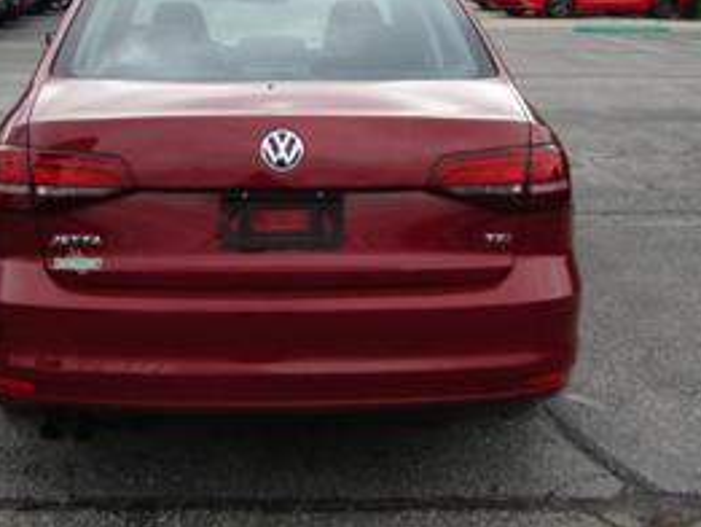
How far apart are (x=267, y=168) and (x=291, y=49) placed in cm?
86

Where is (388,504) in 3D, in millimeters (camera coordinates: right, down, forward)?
(110, 716, 3681)

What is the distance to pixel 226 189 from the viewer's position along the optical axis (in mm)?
3212

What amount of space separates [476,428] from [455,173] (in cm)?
124

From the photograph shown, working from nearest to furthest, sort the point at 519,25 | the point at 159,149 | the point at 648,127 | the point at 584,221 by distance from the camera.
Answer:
the point at 159,149, the point at 584,221, the point at 648,127, the point at 519,25

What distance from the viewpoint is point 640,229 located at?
7.17m

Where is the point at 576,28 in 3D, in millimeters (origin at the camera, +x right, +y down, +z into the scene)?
(4787, -5009, 25700)

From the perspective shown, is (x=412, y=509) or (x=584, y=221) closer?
(x=412, y=509)

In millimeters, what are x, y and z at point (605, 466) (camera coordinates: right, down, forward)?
(812, 644, 3957)

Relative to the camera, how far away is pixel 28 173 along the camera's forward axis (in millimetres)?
3245

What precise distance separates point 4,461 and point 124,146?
1.24m

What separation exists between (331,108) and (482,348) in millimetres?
775

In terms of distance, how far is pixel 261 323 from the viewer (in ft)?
10.6

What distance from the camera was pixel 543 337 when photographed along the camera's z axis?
3400 millimetres

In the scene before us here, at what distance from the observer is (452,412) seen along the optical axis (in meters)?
3.40

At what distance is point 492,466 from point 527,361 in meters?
0.68

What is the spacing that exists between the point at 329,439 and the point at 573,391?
1024mm

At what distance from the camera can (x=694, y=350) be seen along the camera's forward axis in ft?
16.7

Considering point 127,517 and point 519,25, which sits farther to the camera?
point 519,25

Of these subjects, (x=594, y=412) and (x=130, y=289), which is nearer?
(x=130, y=289)

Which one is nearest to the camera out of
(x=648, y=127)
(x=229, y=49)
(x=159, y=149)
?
(x=159, y=149)

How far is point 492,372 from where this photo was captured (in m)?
3.36

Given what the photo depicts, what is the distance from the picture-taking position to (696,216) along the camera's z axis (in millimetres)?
7553
